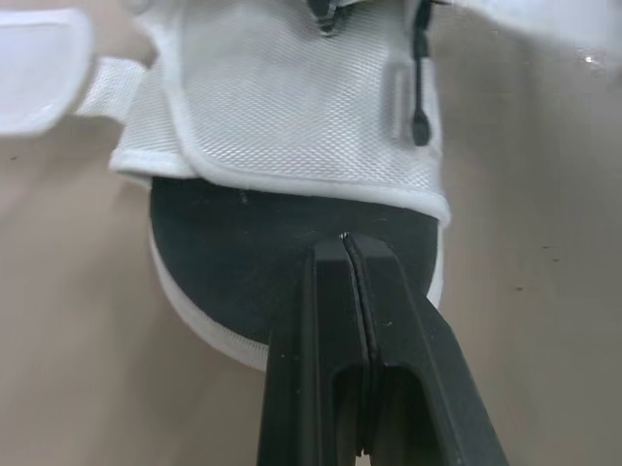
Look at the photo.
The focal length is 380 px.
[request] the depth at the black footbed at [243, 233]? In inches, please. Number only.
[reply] 3.9
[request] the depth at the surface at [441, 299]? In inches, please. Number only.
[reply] 4.3
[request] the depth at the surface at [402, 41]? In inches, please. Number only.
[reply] 4.3
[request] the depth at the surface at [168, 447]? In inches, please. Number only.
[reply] 3.6
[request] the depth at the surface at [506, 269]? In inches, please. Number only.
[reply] 4.6
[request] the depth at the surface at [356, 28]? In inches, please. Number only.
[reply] 4.3
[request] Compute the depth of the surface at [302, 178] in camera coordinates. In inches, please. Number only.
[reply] 3.7
